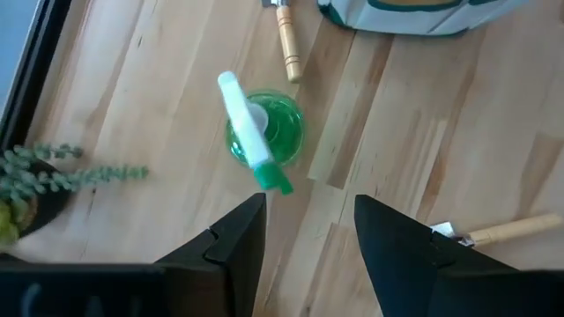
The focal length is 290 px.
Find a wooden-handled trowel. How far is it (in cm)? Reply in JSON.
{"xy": [291, 57], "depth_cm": 34.1}
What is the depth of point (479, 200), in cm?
32.3
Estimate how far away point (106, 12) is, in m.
0.370
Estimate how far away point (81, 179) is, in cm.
34.0
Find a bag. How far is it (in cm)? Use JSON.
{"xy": [404, 17], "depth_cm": 26.2}
